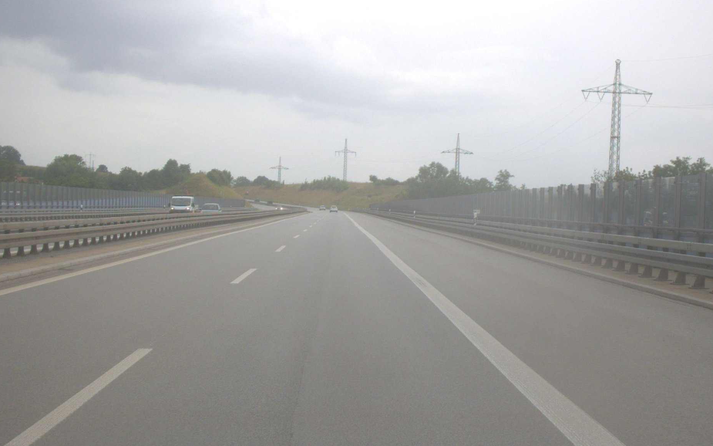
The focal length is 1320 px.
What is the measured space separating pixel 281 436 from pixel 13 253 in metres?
22.3

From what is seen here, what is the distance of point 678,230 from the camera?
1222 inches

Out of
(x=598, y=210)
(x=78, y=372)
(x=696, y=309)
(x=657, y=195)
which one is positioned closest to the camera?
(x=78, y=372)

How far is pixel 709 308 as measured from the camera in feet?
64.1

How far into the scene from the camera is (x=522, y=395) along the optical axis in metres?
10.6

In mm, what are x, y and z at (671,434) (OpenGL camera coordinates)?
(2085, -1387, -8750)

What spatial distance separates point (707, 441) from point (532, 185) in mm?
47521

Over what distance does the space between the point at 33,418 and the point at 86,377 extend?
2187mm

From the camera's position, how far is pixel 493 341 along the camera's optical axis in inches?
575

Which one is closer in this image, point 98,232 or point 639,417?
point 639,417

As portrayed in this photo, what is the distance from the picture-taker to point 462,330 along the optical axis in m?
15.7

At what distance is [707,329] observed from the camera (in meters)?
16.2

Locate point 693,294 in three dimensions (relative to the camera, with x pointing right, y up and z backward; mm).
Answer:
(5520, -1172, -21656)

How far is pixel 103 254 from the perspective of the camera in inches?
1352

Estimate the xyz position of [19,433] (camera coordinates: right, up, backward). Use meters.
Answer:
(-2.19, -1.35, -8.56)

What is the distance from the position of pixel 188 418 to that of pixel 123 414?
1.76 feet

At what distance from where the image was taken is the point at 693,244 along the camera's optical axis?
2486 centimetres

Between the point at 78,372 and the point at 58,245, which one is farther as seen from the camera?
the point at 58,245

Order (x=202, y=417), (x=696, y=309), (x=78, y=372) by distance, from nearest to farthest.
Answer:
(x=202, y=417), (x=78, y=372), (x=696, y=309)

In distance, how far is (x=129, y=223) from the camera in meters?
42.8

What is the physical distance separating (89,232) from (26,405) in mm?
27115

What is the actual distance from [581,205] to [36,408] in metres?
35.6

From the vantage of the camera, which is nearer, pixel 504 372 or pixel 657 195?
pixel 504 372
